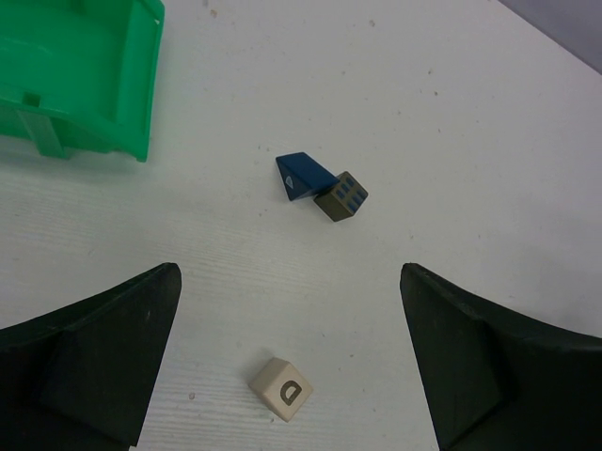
Prompt: To get to the green bin at <78, 58> in this view, which way must the lettered cube at <343, 199> slide, left or right?
Response: left

Prompt: Going from the tan letter cube at <278, 384> to the green bin at <78, 58>, what are the camera-frame left/right, up/down and forward/back distances? Report lengths in millimeters. Positive means right and down and forward.
Response: -145, -233, 6

Prompt: Looking at the picture, is the lettered cube at <343, 199> down or up from the green bin at <78, 58>? Just say which.
Response: down

